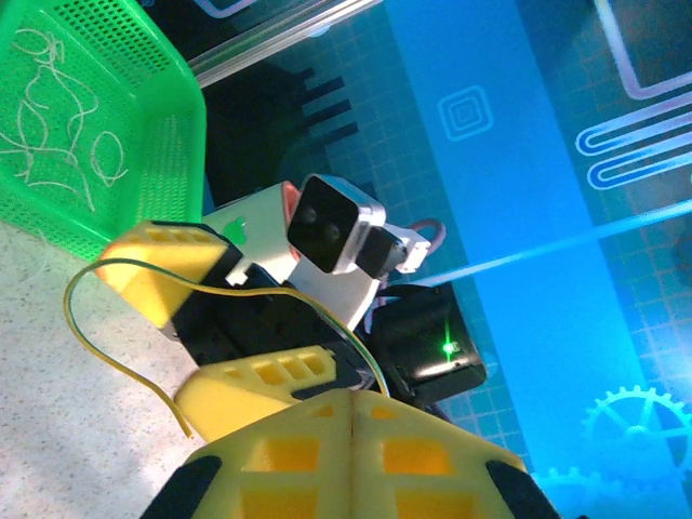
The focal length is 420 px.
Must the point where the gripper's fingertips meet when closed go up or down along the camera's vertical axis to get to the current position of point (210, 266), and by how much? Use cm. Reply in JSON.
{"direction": "up", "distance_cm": 3.0}

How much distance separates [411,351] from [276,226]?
0.337 meters

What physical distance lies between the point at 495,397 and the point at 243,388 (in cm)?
63.0

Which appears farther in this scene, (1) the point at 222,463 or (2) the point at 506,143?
(2) the point at 506,143

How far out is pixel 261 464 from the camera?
0.068 meters

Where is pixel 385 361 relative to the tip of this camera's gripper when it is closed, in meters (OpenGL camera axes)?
(0.023, -0.030, -0.170)

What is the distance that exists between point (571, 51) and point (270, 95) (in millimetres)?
500

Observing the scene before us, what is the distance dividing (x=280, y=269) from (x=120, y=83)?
0.375 metres

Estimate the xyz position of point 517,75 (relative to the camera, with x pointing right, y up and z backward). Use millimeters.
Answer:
(266, 286, -649)

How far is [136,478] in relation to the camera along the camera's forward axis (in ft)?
1.493

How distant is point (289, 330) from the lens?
0.716 ft

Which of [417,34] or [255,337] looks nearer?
[255,337]

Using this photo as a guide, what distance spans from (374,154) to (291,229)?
1.726 feet

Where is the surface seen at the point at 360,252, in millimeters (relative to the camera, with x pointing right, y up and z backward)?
(7, 3, -213)

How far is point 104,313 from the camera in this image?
48.2cm

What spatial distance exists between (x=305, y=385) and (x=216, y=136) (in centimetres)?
75.1

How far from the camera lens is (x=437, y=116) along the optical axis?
27.06 inches

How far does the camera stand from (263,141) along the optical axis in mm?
782

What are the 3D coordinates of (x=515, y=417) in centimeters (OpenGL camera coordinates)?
(27.0, -25.4, -66.7)

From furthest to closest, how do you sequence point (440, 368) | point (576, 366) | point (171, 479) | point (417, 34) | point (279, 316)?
point (417, 34) → point (576, 366) → point (440, 368) → point (279, 316) → point (171, 479)

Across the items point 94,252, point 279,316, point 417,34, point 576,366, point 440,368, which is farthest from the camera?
point 417,34

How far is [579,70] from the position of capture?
2.047 ft

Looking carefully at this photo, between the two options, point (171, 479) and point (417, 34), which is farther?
point (417, 34)

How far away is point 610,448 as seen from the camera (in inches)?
24.72

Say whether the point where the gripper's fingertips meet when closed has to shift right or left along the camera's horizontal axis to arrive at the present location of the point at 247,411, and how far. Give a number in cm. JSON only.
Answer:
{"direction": "left", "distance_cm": 3.4}

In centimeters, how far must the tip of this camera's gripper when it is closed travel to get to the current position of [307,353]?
8.3

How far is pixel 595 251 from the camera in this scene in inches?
24.61
